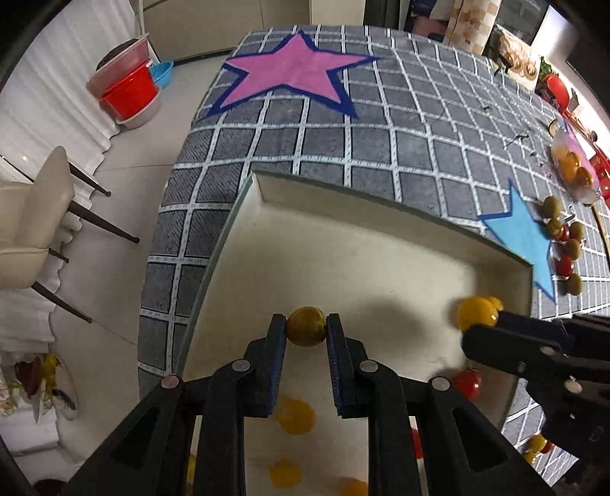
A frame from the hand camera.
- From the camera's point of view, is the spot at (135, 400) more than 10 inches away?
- Yes
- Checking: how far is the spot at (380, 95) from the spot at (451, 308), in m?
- 0.218 meters
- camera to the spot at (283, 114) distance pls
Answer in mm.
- 190 millimeters
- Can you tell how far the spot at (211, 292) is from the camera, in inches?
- 5.1 inches
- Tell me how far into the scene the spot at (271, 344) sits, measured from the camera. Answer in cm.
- 9.4 centimeters
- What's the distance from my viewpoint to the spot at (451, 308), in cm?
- 14.1 centimeters
